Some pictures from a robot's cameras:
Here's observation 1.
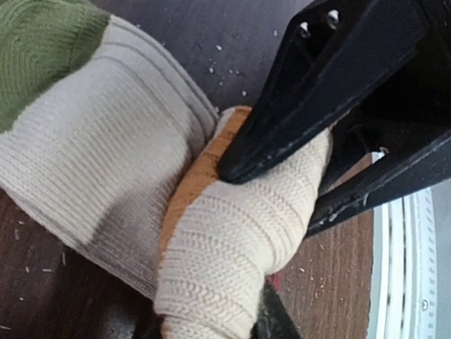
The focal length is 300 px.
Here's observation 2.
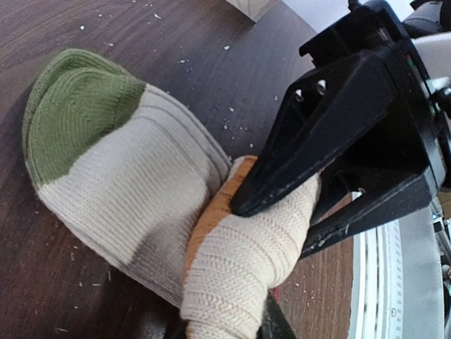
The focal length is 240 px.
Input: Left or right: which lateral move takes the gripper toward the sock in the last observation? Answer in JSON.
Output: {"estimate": "left"}
